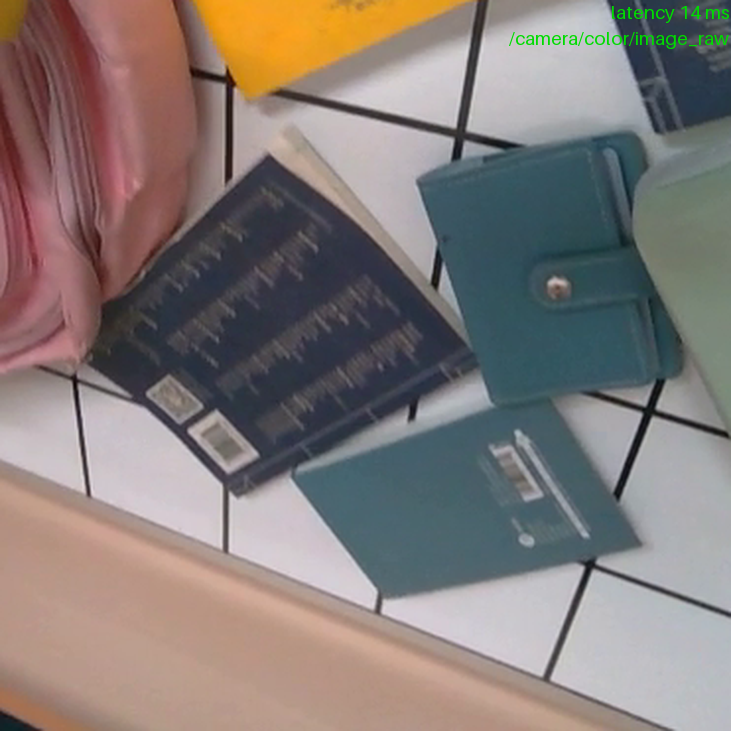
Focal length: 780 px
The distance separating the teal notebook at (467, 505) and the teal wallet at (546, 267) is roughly 0.144 m.
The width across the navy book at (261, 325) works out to 0.130 m.
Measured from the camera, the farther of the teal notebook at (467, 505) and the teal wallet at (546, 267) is the teal notebook.
